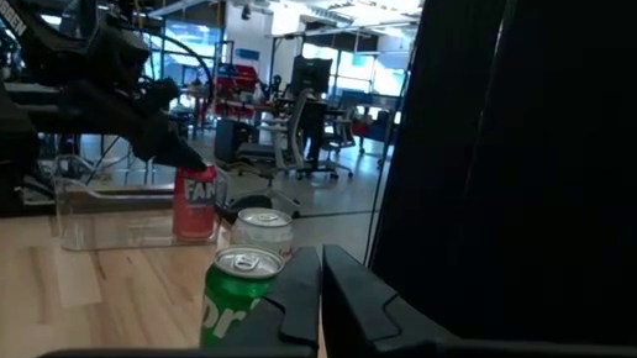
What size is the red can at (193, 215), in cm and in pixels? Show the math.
Physical span ≈ 10.9 cm
Edges: (193, 240), (195, 172)
Apparent span = √((195 − 193)² + (240 − 172)²) = 68 px
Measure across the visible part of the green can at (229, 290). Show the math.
Physical span ≈ 8.1 cm
Edges: (200, 334), (258, 247)
Apparent span = √((258 − 200)² + (334 − 247)²) = 105 px
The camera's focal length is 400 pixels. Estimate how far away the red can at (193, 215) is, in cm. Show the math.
Depth = focal length × physical span ÷ apparent span = 400 × 10.9 ÷ 68 = 64.1 cm
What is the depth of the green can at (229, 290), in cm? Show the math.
Depth = focal length × physical span ÷ apparent span = 400 × 8.1 ÷ 105 = 30.9 cm
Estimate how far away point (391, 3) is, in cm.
492.4
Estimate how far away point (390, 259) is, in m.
1.843
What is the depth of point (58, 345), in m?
0.370
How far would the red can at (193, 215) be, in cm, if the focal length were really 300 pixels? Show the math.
Depth = focal length × physical span ÷ apparent span = 300 × 10.9 ÷ 68 = 48.1 cm
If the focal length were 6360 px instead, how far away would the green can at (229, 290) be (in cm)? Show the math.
Depth = focal length × physical span ÷ apparent span = 6360 × 8.1 ÷ 105 = 490.6 cm
